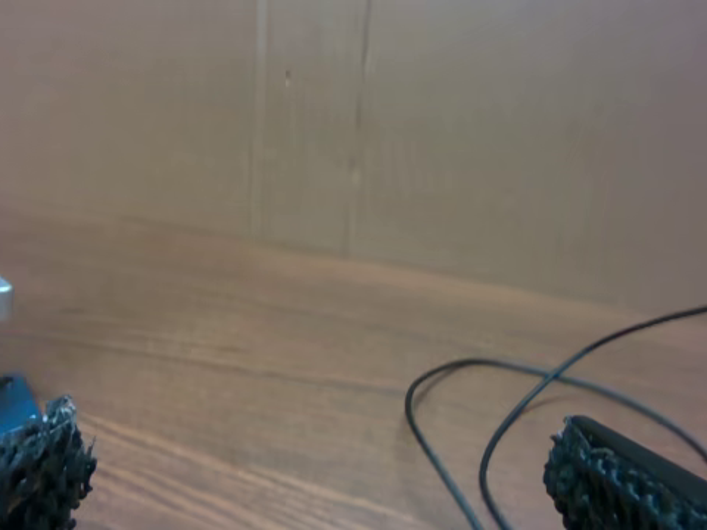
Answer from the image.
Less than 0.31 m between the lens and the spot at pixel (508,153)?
nope

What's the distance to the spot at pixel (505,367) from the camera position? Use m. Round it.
0.45 m from the camera.

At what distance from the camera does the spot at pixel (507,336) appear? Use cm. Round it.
Roughly 50 cm from the viewpoint.

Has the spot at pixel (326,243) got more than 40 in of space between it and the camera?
nope

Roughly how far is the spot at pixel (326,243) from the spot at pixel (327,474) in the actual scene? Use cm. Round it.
They're about 38 cm apart.

